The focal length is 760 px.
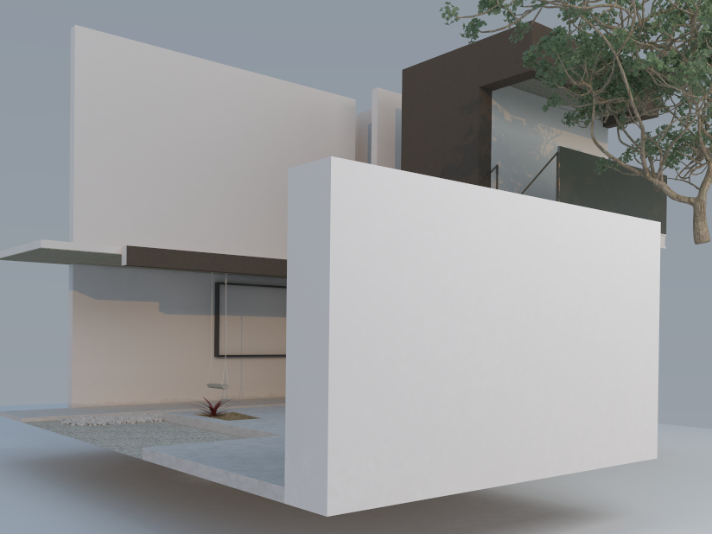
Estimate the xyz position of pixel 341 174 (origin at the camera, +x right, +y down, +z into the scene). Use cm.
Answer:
(-10, -61, 512)

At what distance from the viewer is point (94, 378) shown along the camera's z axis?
38.0 ft

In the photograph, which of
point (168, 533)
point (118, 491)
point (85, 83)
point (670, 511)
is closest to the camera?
point (168, 533)

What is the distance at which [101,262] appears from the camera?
36.8 feet

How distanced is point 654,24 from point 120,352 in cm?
862

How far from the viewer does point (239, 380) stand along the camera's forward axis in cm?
1326

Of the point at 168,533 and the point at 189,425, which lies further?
the point at 189,425

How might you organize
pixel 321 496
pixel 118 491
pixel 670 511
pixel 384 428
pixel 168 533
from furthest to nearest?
pixel 118 491
pixel 670 511
pixel 168 533
pixel 384 428
pixel 321 496

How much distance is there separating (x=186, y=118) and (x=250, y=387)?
4.72 m

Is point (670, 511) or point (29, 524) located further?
point (670, 511)

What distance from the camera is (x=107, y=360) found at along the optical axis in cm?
1173

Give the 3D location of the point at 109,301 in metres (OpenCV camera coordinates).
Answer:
(-3.86, 0.53, 11.83)

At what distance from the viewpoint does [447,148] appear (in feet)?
42.0

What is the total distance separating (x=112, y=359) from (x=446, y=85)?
698 cm

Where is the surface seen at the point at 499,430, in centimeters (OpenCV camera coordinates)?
(115, 131, 603)

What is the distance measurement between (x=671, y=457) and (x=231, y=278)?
7759 mm

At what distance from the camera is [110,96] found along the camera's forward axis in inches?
477

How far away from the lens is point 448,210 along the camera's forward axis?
19.0ft

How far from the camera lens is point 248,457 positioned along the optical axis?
652cm

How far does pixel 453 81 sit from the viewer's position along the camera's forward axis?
504 inches

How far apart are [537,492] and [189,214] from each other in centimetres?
726

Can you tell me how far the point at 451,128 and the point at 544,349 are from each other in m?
6.95

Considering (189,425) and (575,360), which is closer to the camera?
(575,360)
